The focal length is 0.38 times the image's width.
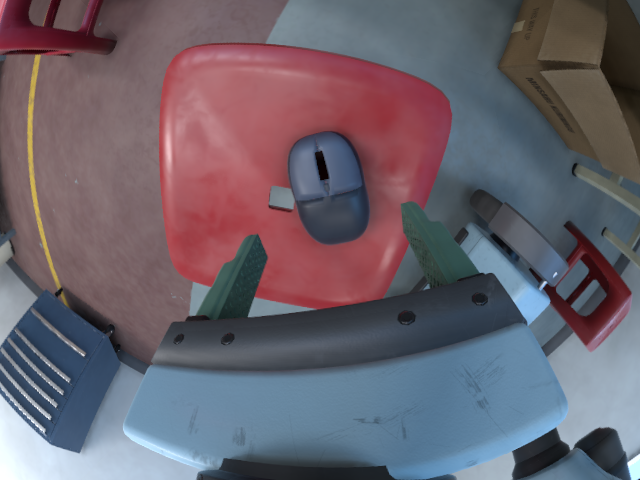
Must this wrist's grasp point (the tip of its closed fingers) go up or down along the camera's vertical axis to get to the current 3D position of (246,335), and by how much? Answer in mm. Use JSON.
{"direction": "down", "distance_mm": 33}

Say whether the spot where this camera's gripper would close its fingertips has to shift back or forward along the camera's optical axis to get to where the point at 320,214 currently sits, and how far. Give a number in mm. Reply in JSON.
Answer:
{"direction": "forward", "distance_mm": 43}

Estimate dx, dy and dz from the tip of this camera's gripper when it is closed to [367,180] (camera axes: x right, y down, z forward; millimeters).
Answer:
(36, -48, 56)

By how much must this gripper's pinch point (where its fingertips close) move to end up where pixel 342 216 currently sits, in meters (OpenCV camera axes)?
(0.012, -0.014, 0.043)

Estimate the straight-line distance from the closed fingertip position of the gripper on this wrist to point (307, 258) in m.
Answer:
0.11

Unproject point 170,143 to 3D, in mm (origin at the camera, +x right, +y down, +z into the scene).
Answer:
(-143, -92, 190)

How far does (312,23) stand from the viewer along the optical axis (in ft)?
1.44

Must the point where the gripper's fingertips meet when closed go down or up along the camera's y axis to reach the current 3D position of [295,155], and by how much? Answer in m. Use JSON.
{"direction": "up", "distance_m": 0.062}

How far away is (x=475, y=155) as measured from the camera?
1.938 feet

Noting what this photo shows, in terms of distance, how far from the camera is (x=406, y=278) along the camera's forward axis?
0.83 meters

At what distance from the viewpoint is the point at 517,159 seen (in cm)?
57.7

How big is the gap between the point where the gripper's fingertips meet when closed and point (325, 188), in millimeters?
48

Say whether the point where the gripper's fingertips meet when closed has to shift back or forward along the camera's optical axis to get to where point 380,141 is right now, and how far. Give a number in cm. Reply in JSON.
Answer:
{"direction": "forward", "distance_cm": 3.7}

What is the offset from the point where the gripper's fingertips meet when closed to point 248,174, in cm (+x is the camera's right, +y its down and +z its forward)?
(-7.2, -5.4, 5.7)

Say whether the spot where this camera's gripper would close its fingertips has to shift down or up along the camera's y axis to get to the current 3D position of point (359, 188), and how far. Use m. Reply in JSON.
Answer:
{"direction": "up", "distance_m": 0.036}

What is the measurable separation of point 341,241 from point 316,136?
9.5cm

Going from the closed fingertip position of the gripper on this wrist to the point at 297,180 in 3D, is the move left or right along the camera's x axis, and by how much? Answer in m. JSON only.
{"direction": "left", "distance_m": 0.024}

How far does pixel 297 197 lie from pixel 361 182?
5.3 cm

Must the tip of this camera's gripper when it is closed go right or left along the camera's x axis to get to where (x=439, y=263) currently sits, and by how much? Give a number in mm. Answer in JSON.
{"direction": "right", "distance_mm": 40}

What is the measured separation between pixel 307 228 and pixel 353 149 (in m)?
0.08
